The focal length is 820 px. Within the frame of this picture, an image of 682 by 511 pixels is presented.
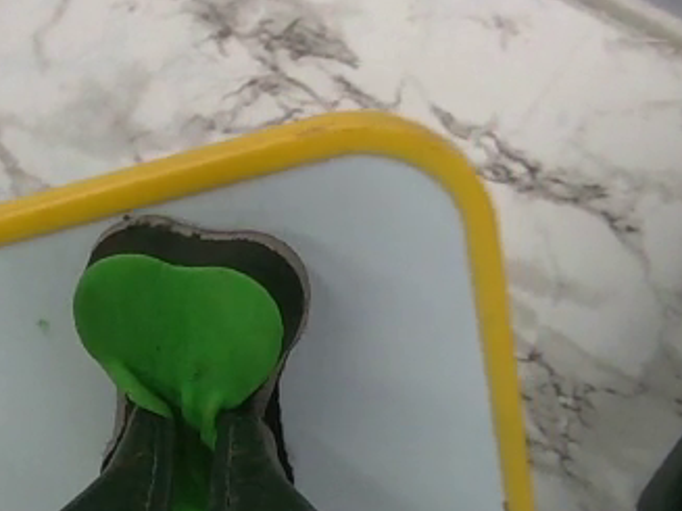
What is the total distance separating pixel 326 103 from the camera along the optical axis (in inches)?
15.11

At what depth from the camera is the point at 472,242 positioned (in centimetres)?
14.9

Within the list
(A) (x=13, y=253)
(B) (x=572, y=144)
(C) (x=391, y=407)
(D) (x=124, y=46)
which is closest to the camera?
(A) (x=13, y=253)

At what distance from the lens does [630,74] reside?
14.79 inches

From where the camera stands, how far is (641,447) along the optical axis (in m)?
0.335

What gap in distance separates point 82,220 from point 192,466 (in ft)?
0.173

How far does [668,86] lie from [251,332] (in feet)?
0.992

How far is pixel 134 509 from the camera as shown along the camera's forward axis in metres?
0.091

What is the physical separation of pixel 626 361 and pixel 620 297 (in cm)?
2.7

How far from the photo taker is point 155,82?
0.394m

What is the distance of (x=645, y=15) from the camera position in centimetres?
38.2

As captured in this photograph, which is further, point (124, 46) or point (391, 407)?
point (124, 46)

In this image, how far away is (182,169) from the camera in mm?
136

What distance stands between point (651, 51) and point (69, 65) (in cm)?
26.9

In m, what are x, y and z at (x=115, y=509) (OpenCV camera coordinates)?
(-0.026, 0.029, 0.091)

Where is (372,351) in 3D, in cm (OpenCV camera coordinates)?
(0.6, 1.8, 15.7)

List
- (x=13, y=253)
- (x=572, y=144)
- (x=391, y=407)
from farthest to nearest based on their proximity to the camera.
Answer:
(x=572, y=144), (x=391, y=407), (x=13, y=253)

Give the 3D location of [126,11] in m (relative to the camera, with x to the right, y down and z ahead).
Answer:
(-0.107, -0.121, 0.406)

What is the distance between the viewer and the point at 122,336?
125 millimetres

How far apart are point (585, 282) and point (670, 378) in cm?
5.0

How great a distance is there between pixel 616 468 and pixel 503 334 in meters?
0.202

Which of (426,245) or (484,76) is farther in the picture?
(484,76)

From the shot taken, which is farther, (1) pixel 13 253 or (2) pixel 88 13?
(2) pixel 88 13
